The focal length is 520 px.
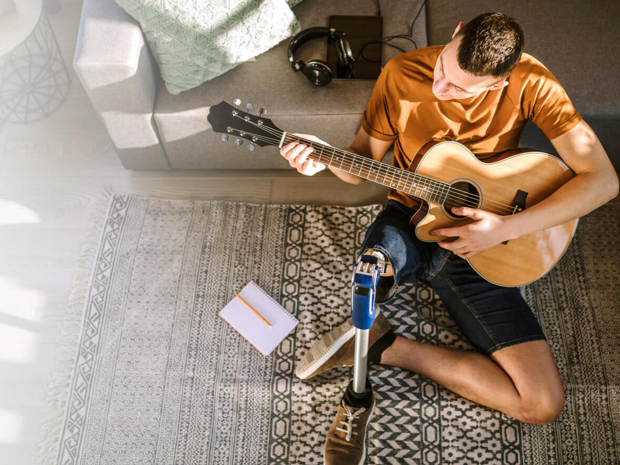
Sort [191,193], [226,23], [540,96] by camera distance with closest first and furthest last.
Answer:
[540,96], [226,23], [191,193]

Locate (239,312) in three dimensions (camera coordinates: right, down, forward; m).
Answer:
(-0.25, 0.28, 1.82)

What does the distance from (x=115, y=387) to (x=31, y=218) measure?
0.77m

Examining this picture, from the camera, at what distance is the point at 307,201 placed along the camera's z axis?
6.69 feet

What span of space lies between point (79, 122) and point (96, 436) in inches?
50.4

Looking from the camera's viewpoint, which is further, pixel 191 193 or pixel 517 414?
pixel 191 193

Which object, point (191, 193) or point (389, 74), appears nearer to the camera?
point (389, 74)

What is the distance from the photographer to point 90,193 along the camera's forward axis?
6.74 ft

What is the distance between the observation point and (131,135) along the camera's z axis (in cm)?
183

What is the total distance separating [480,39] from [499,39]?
0.05 metres

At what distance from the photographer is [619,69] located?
1754 millimetres

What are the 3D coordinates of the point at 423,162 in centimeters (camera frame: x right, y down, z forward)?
(31, -19, 142)

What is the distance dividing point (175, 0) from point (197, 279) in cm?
93

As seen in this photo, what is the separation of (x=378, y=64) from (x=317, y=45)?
0.23m

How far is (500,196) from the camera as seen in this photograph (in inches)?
58.5

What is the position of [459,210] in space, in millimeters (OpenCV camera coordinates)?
(420, -62, 1452)

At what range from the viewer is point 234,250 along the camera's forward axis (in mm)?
1930

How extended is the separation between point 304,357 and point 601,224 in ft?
4.00

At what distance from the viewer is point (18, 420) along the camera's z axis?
1.73 metres

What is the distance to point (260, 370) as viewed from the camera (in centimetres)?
175

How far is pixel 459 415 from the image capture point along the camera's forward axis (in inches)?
65.9

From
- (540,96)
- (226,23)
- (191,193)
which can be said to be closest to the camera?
(540,96)
